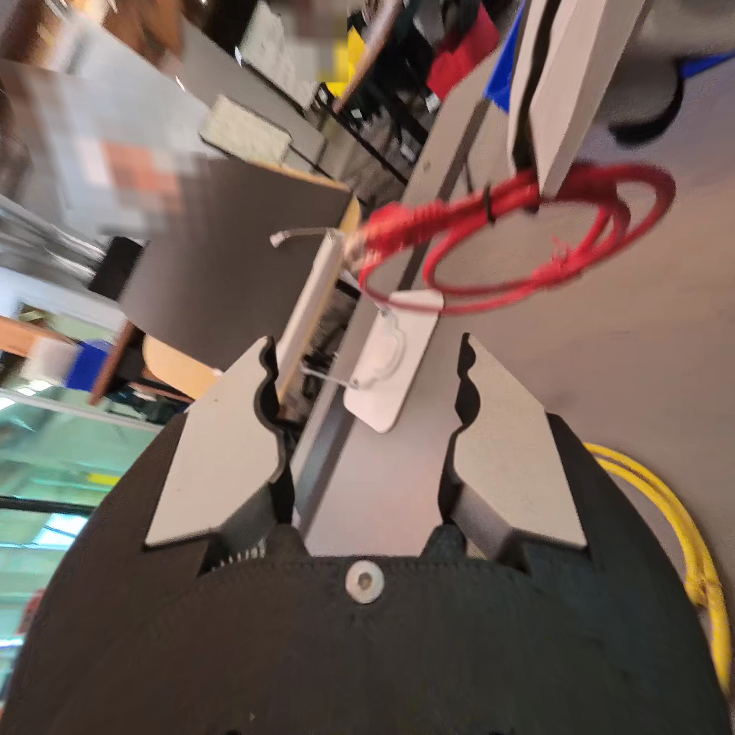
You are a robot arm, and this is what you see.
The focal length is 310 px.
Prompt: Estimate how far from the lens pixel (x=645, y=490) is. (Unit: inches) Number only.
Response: 7.5

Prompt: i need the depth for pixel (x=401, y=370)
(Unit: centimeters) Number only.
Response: 46.3

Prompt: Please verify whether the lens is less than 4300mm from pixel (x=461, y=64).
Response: Yes.

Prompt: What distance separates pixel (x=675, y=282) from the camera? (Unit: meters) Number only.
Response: 0.229

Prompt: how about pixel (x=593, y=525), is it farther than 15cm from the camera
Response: No.

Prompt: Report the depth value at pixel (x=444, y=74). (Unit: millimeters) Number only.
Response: 2092

